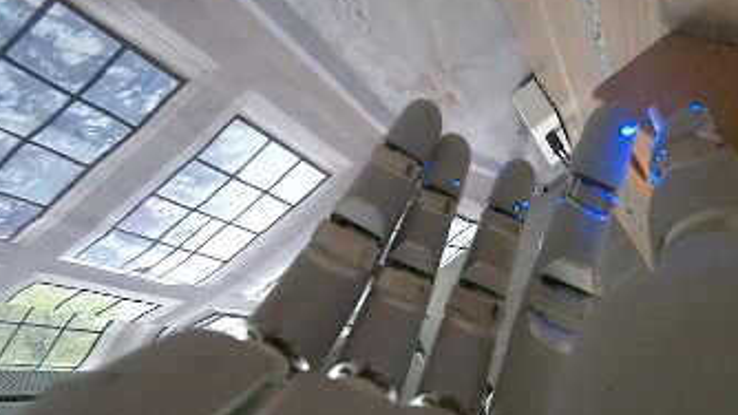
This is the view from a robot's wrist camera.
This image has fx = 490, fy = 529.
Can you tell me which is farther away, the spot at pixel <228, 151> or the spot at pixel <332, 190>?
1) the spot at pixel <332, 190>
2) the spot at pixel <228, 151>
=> 1) the spot at pixel <332, 190>
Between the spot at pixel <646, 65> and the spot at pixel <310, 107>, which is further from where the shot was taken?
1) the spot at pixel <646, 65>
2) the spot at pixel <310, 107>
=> 2) the spot at pixel <310, 107>
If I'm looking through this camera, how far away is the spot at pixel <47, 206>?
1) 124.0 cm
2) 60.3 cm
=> 2) 60.3 cm
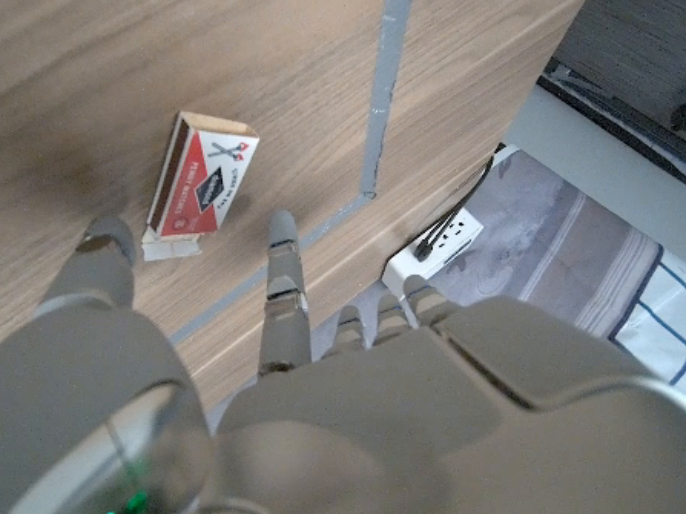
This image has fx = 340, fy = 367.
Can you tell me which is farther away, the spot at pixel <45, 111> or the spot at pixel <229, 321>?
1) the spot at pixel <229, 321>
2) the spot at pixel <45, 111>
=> 1) the spot at pixel <229, 321>
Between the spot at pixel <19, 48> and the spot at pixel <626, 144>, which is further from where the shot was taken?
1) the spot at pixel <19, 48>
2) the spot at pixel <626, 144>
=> 2) the spot at pixel <626, 144>
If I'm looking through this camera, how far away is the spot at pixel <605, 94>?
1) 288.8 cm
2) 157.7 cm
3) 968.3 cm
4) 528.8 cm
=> 2) 157.7 cm
